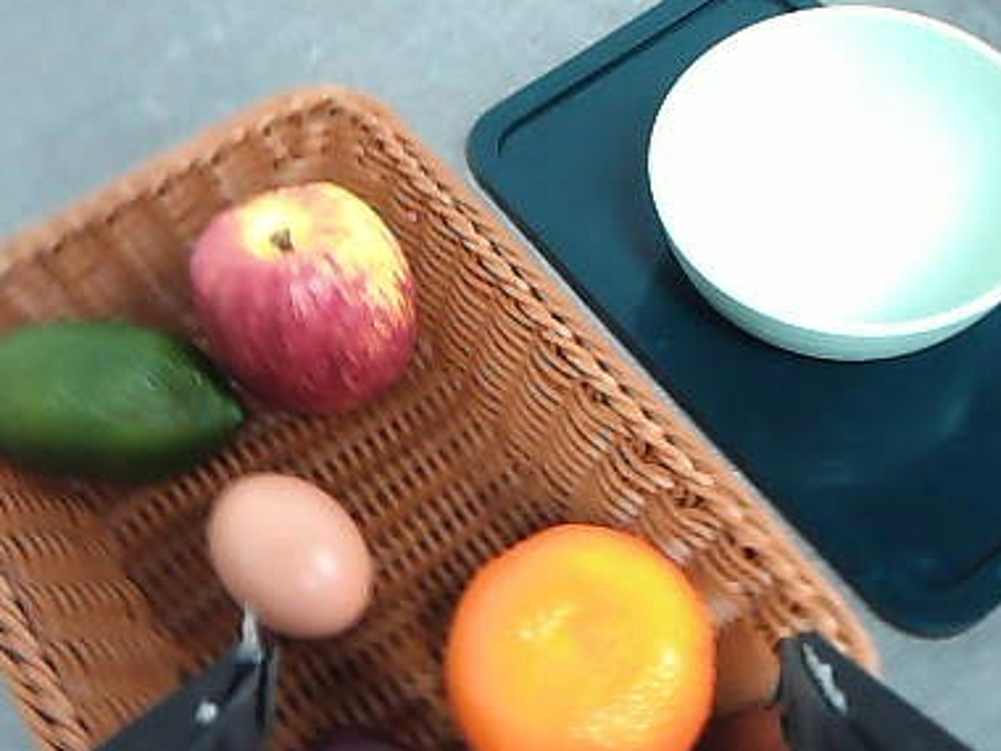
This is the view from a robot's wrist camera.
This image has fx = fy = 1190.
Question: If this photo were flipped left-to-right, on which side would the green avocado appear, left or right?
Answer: Right.

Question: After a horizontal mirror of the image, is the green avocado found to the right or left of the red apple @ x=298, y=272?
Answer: Right.

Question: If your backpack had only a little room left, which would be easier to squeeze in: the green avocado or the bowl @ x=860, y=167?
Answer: The green avocado.

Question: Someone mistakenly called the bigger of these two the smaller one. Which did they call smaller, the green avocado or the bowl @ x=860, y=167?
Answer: The bowl.

